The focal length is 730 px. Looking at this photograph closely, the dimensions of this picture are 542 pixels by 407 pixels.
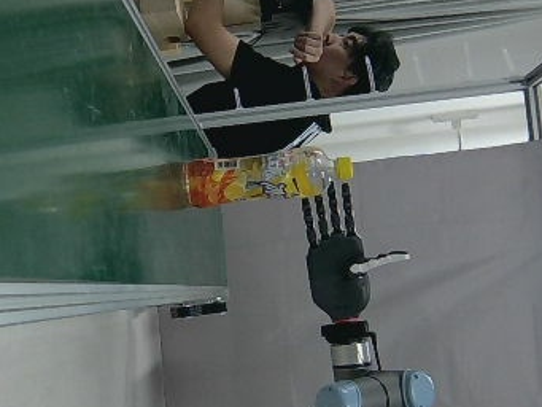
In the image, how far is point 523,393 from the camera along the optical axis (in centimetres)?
171.5

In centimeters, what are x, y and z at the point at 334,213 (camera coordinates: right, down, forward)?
(11.4, 2.0, 136.1)

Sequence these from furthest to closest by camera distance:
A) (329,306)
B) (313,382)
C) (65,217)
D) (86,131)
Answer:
1. (313,382)
2. (329,306)
3. (86,131)
4. (65,217)

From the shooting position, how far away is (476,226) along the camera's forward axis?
175.6cm

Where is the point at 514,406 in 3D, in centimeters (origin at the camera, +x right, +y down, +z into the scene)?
(54.4, 45.8, 171.3)

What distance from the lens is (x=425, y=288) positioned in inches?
68.97

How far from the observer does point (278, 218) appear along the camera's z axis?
5.762 ft

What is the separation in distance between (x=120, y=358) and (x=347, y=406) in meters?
0.418

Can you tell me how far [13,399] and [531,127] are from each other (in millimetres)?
1396

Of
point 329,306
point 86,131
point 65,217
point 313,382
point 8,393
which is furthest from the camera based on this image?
point 313,382

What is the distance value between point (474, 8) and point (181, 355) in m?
2.042

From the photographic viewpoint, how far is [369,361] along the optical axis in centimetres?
134.3

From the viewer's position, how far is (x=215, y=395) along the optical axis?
1.729 metres

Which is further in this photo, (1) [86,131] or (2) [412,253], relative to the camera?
(2) [412,253]

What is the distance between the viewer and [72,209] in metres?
0.416

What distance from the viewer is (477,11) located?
3116 mm

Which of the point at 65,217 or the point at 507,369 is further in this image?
the point at 507,369

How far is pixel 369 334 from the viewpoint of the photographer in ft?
4.439

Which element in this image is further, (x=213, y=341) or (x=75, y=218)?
(x=213, y=341)

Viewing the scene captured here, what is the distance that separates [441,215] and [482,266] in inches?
5.81

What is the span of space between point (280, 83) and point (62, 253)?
1.707 m

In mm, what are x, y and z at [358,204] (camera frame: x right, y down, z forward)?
(205, 3, 1784)

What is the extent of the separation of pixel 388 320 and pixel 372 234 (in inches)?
8.04
